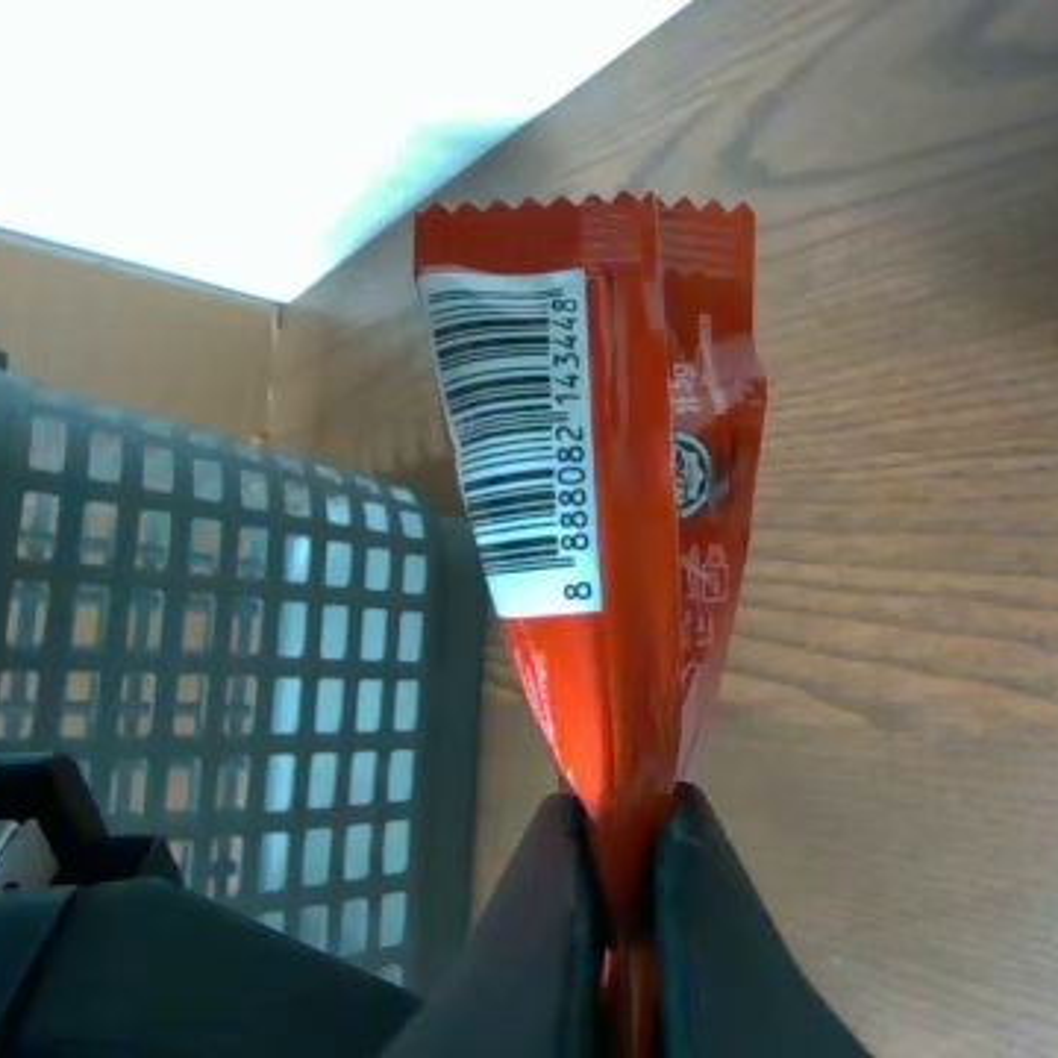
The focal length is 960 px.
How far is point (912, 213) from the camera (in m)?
0.353
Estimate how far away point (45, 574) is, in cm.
38.7
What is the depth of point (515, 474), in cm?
8.9
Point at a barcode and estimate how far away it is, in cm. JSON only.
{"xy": [509, 333], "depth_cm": 9.0}
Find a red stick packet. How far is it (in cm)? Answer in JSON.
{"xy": [589, 298], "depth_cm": 9.0}
